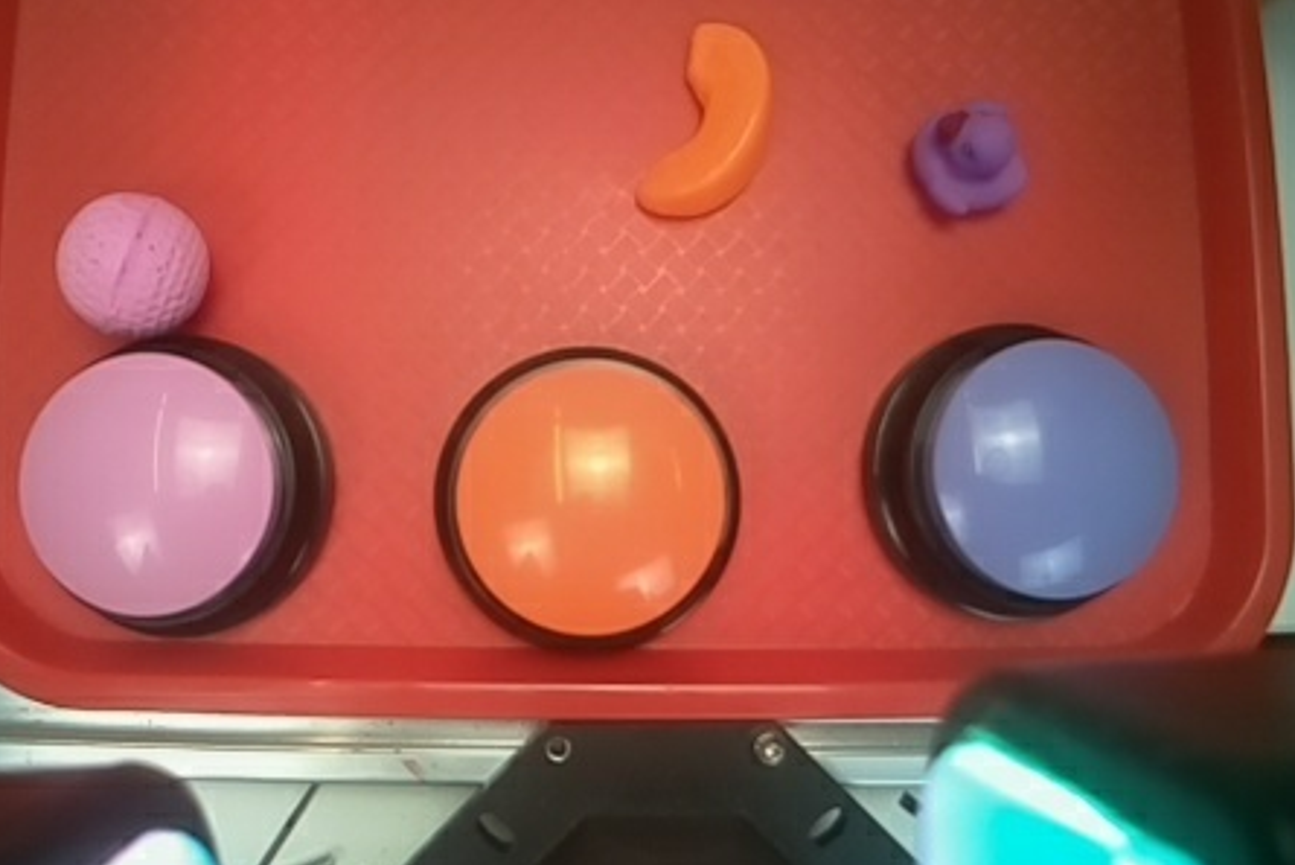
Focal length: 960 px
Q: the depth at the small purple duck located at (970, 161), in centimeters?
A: Roughly 27.2 cm.
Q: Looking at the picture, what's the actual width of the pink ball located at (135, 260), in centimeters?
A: Roughly 3.9 cm.
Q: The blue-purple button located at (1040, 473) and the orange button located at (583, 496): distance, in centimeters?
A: Roughly 12.3 cm.
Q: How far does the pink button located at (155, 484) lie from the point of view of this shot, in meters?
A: Roughly 0.247 m.
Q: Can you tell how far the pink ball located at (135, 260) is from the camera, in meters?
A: Roughly 0.249 m.
